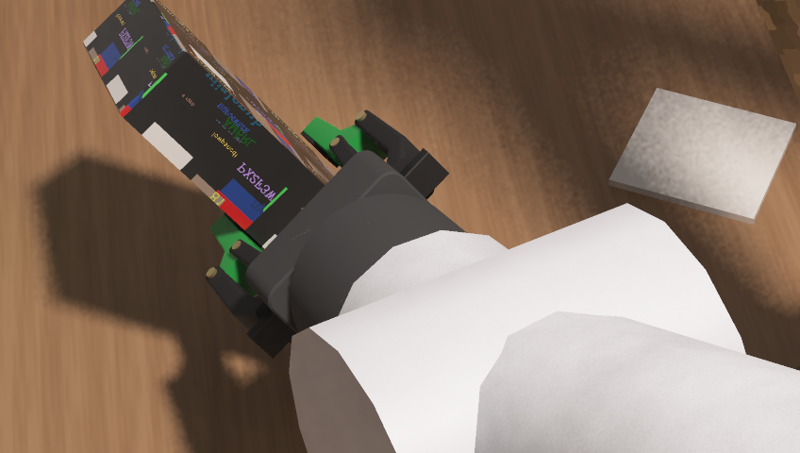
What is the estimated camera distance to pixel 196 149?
873 millimetres

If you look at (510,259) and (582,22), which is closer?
(510,259)

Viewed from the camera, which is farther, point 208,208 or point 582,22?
point 582,22

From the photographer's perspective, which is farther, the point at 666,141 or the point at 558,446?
the point at 666,141

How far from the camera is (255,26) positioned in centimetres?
115.4

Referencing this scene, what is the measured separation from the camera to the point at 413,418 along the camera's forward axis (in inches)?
25.09

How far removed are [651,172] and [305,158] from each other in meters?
0.215

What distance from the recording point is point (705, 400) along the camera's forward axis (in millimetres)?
557

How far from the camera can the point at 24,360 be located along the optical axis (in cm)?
98.9

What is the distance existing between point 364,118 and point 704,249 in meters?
0.223

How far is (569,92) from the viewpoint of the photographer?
1111 mm

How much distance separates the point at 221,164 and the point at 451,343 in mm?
249

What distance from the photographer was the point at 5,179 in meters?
1.075

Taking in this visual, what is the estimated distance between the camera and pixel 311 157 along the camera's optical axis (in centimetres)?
95.5

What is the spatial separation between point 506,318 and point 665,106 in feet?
1.499

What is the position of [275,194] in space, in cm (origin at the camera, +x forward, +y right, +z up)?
(89.1, -5.1, 1.3)

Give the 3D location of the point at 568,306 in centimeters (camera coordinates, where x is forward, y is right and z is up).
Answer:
(66.3, 5.1, -2.4)

